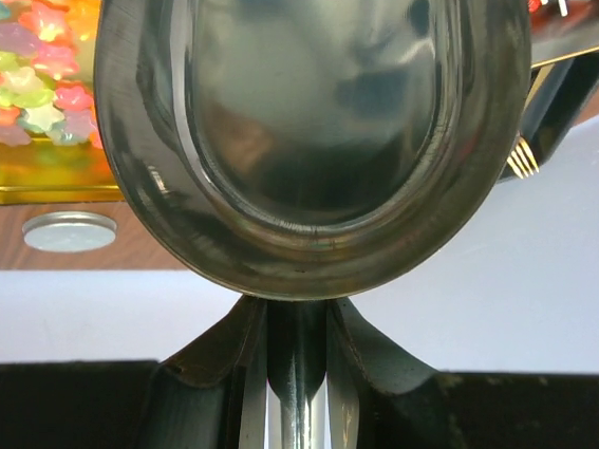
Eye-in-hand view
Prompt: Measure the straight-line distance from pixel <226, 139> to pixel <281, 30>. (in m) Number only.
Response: 0.036

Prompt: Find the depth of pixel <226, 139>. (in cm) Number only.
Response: 12.2

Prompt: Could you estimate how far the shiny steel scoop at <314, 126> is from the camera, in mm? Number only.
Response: 122

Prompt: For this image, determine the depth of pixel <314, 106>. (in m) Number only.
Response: 0.122

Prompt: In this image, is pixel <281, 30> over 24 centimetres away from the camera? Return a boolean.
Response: False

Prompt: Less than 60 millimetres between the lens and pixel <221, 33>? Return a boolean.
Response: False

